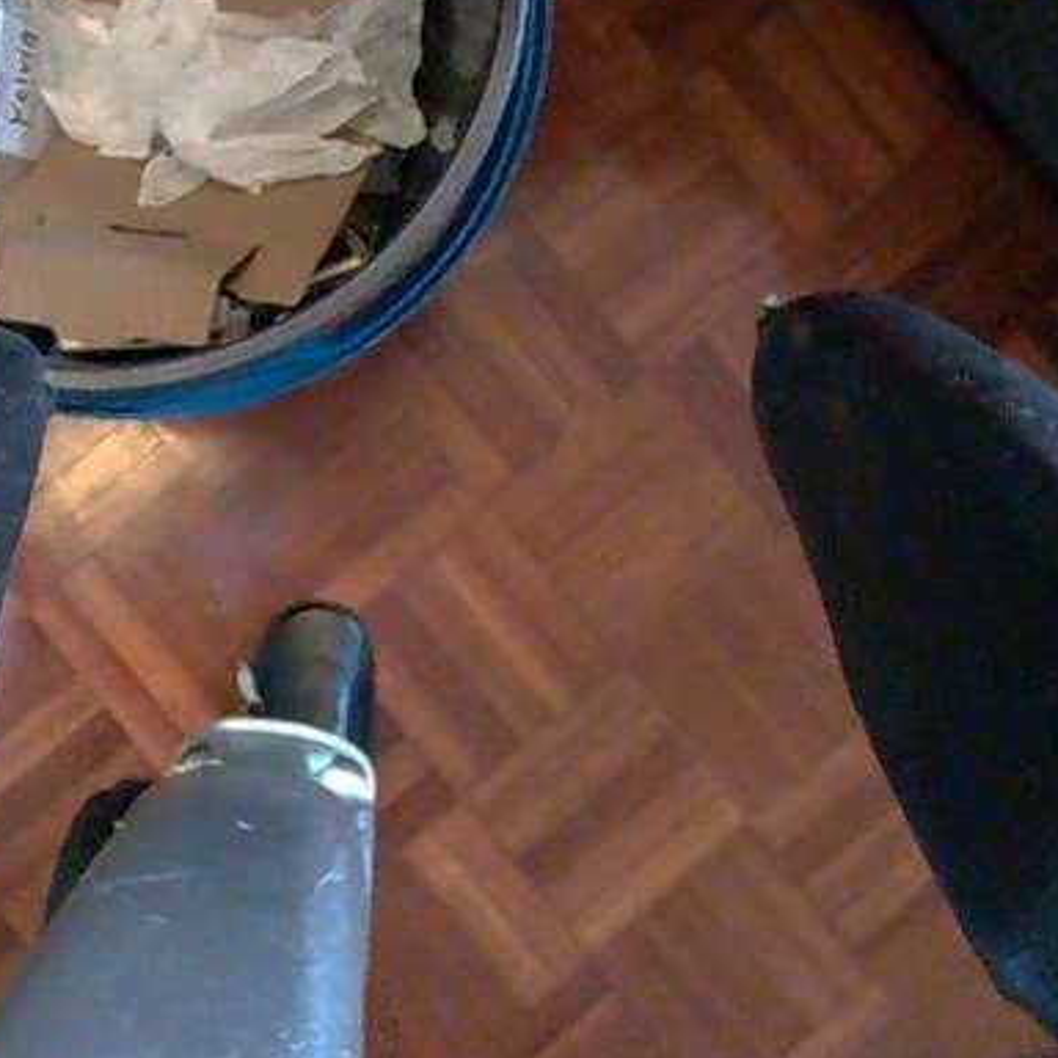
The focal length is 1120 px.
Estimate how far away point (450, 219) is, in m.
0.37
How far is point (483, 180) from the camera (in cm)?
40.7
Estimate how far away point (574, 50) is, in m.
0.65
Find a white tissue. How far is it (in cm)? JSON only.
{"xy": [232, 100], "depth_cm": 47.3}
